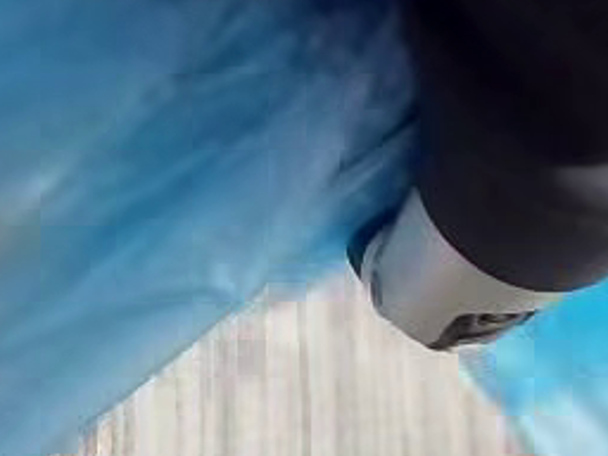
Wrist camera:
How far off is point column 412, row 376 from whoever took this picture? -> 89.6 cm
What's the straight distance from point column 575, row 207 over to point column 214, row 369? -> 73.0 cm
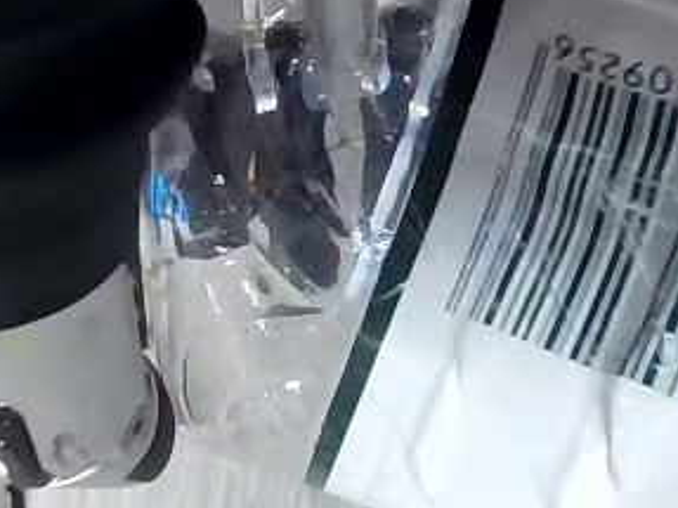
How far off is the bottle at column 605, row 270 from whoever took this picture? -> 7.8 cm
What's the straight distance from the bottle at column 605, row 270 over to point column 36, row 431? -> 6.2 cm
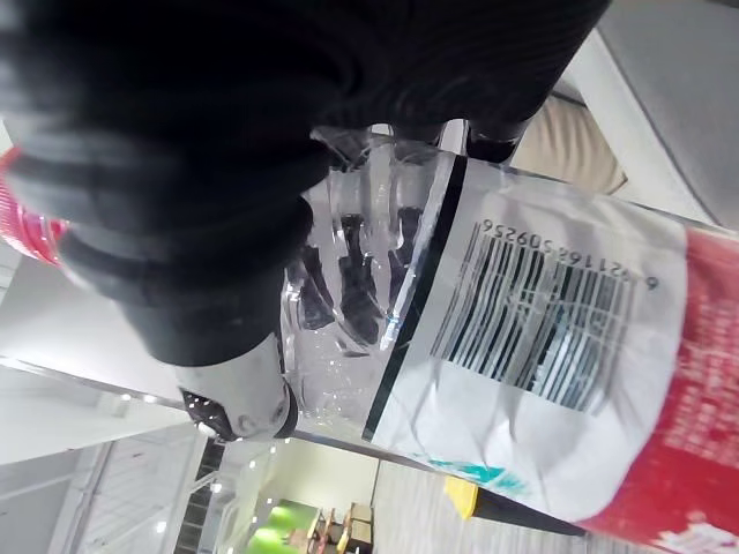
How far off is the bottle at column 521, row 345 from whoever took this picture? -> 7.4 cm
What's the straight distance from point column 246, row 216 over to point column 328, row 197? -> 3.1 cm
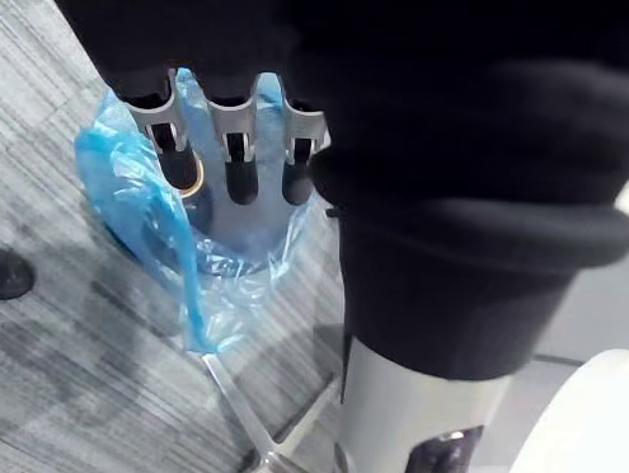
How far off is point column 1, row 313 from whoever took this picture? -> 49.0 cm
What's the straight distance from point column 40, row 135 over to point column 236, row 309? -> 37.0 cm
